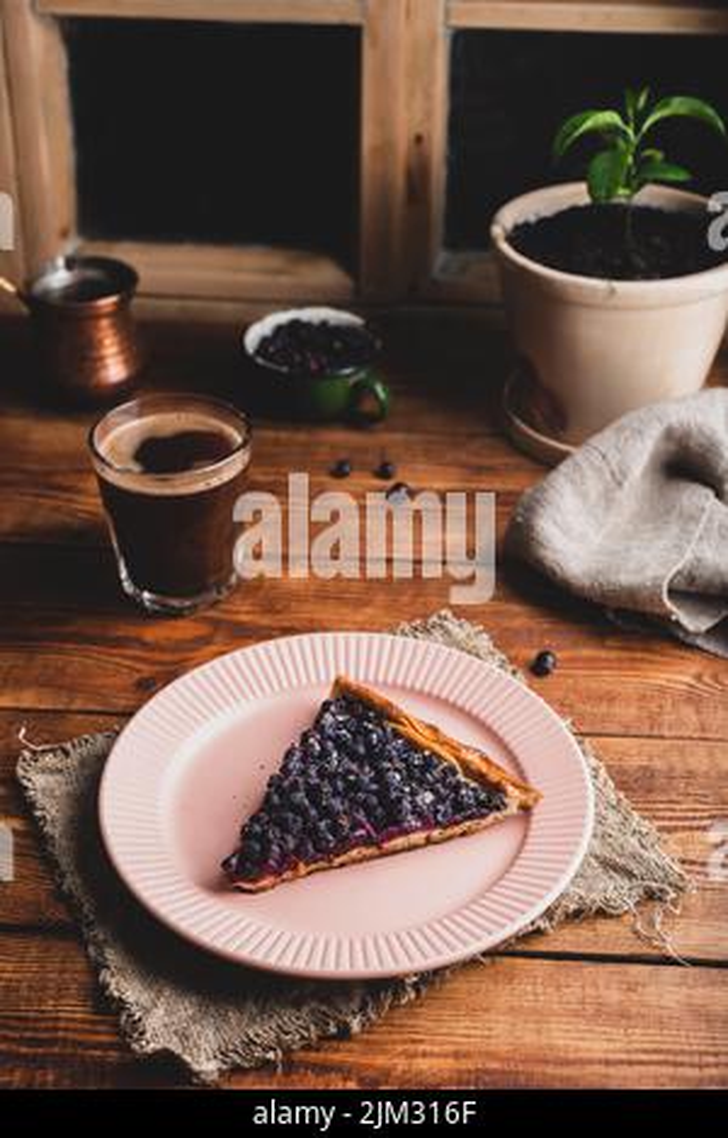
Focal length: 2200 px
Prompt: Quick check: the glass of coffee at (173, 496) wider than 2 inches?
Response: Yes

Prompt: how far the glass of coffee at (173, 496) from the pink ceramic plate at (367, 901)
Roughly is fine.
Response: 10 inches

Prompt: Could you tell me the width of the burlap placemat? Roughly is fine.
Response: 10 inches

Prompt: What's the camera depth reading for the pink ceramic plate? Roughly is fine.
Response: 36 inches

